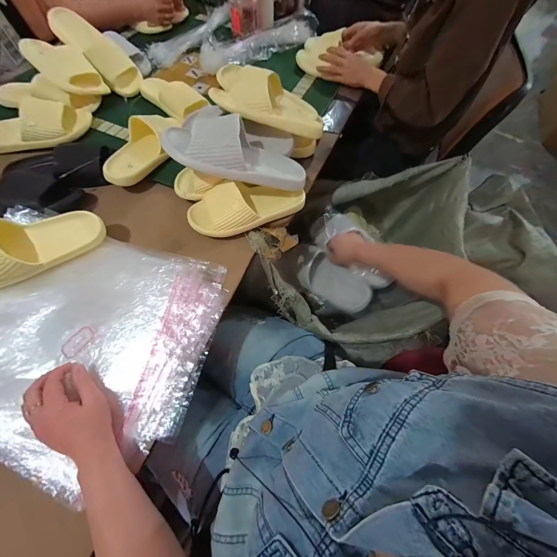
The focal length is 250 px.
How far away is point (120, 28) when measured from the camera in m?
0.862

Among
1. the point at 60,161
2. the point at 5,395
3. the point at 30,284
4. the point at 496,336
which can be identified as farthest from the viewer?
the point at 60,161

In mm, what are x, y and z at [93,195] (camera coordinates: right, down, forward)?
(-415, -185, 566)

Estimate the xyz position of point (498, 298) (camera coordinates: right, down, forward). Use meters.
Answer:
(0.257, 0.023, 0.296)

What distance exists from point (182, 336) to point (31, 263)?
0.286 m

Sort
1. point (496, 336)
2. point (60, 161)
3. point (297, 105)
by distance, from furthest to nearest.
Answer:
point (297, 105) → point (60, 161) → point (496, 336)

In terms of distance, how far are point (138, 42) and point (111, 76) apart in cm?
38.2

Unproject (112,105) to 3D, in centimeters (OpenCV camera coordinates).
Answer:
(-45.9, -47.9, 69.9)

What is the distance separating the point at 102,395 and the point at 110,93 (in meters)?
0.787

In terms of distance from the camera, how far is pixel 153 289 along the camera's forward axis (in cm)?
43.5

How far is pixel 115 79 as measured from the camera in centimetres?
69.1

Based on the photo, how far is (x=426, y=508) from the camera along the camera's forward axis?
0.153 m

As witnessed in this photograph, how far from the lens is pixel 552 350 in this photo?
0.670 feet

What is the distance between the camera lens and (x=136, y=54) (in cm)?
75.1

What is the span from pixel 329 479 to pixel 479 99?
1091 mm

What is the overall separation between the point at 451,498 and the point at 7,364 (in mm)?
574

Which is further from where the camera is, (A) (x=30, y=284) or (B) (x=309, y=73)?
(B) (x=309, y=73)

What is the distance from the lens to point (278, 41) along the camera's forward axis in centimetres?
83.1

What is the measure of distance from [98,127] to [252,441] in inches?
32.44

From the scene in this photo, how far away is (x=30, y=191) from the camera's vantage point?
0.532m

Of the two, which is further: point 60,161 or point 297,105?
point 297,105

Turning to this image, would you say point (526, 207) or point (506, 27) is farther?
point (526, 207)

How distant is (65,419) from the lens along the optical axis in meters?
0.330
